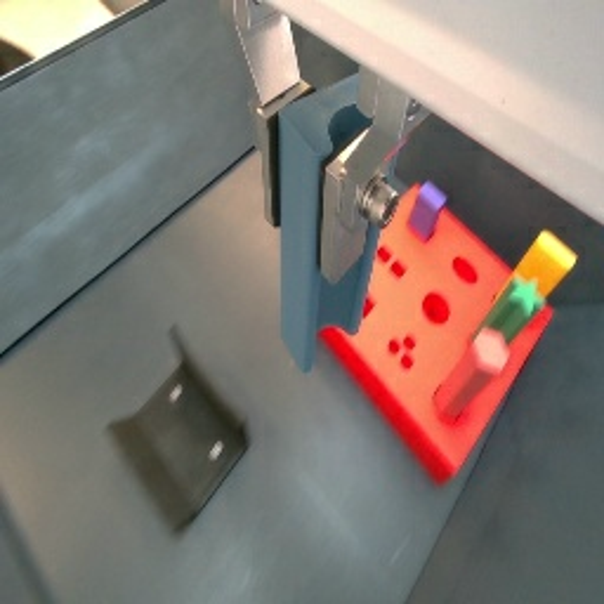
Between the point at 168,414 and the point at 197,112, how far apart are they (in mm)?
362

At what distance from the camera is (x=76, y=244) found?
0.507 m

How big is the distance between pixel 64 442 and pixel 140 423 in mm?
90

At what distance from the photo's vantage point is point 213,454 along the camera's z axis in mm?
428

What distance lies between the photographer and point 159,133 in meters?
0.560

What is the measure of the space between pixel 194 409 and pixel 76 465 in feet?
0.459

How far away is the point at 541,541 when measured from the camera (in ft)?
1.137

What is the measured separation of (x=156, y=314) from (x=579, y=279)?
0.583 m

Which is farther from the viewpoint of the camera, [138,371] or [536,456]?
[138,371]

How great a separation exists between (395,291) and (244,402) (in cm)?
22.2

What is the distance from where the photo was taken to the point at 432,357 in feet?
1.464

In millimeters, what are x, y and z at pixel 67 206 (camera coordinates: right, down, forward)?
(-312, -98, 500)

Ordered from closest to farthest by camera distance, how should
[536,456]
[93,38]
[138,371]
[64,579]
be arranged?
[64,579] → [536,456] → [138,371] → [93,38]

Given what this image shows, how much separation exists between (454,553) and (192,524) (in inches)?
11.13

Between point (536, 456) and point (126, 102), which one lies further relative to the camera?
point (126, 102)

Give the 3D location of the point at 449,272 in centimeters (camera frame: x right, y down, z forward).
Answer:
(21.0, -3.0, 49.9)

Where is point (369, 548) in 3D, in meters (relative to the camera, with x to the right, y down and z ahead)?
(0.082, 0.204, 0.403)

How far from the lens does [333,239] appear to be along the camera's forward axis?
0.417 ft

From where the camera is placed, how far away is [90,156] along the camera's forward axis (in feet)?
1.681

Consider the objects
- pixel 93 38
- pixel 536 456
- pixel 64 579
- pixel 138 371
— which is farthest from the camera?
pixel 93 38

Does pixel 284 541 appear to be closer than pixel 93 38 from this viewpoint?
Yes

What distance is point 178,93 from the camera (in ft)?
1.877

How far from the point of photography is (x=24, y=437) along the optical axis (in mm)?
432
